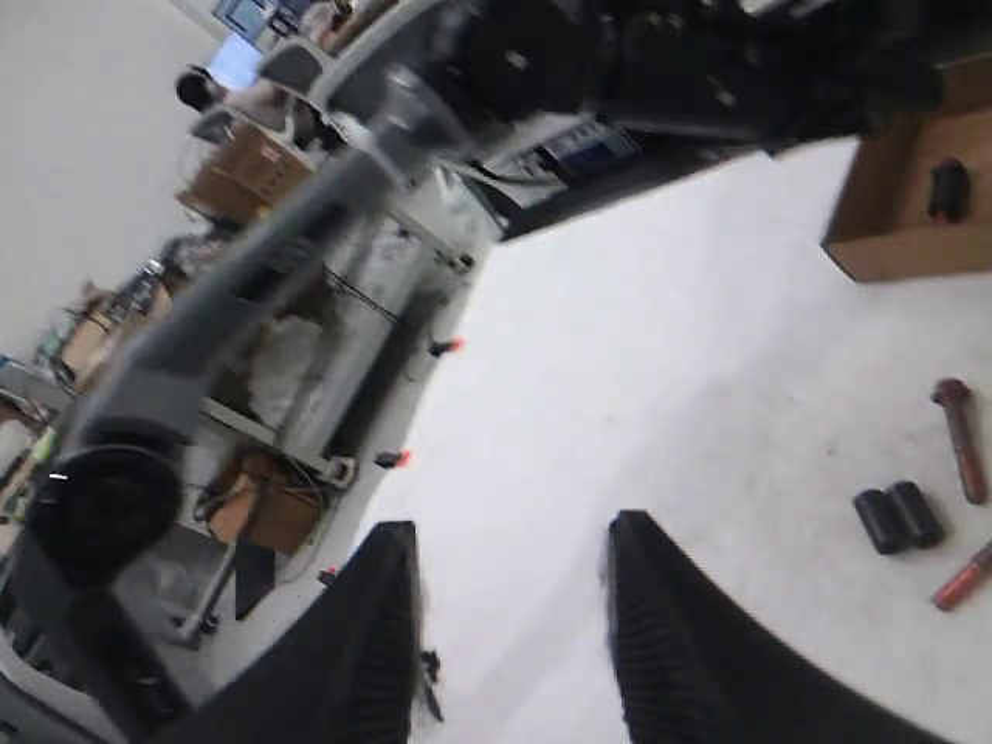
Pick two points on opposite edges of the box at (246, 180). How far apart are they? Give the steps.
True size ≈ 35.8 cm
Edge pixels: (215, 218), (278, 143)
Size in the image = √((278 − 215)² + (218 − 143)²) = 98 px
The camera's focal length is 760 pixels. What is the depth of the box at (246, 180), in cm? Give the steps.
Depth = focal length × true size ÷ size in the image = 760 × 35.8 ÷ 98 = 277.6 cm
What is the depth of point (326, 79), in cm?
152.8
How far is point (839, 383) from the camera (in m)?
0.515
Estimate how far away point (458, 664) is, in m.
0.637
